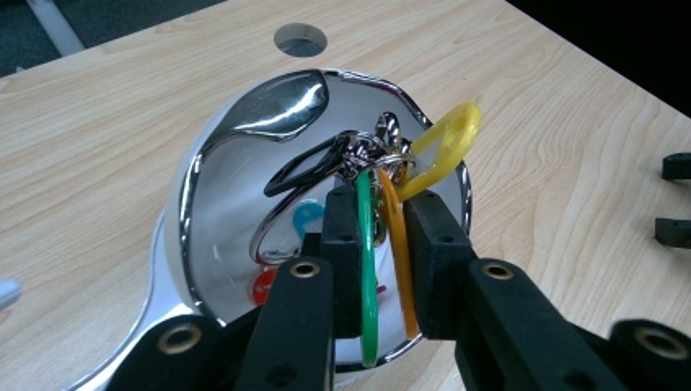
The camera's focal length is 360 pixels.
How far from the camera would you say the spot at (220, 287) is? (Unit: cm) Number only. 12.4
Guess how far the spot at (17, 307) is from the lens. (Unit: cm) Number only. 19.0
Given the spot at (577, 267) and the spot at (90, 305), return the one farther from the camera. spot at (577, 267)
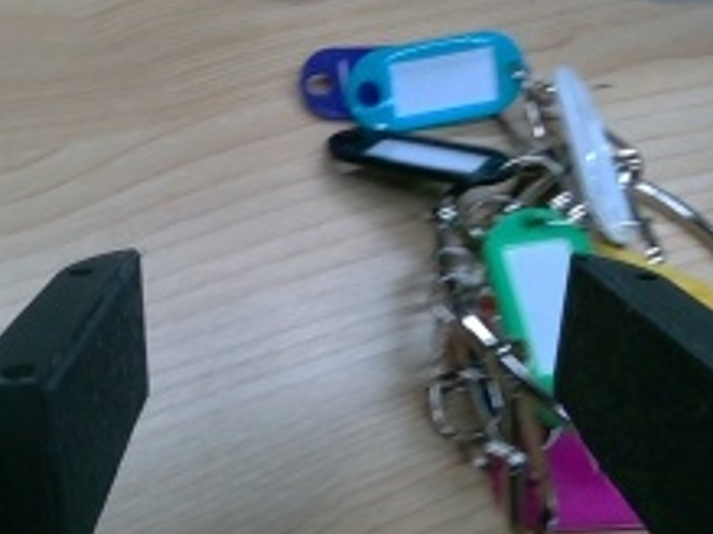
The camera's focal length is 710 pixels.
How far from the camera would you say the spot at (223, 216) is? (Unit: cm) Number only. 16.9
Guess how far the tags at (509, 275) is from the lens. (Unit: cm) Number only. 14.4
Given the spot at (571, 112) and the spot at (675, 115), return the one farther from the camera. spot at (675, 115)
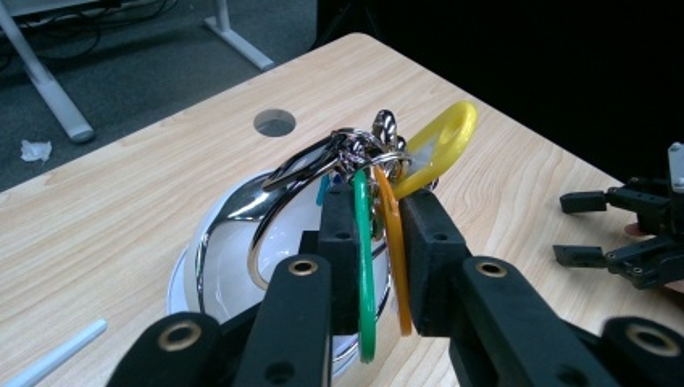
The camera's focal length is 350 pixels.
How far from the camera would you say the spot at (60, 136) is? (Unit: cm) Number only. 118.8
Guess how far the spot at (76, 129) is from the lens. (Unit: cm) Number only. 114.9
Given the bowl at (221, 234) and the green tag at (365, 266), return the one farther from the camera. bowl
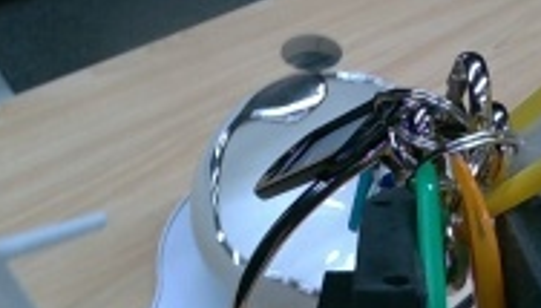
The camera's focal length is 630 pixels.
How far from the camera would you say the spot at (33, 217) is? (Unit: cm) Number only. 41.2
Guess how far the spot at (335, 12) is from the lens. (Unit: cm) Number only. 56.0
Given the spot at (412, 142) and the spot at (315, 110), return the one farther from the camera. spot at (315, 110)
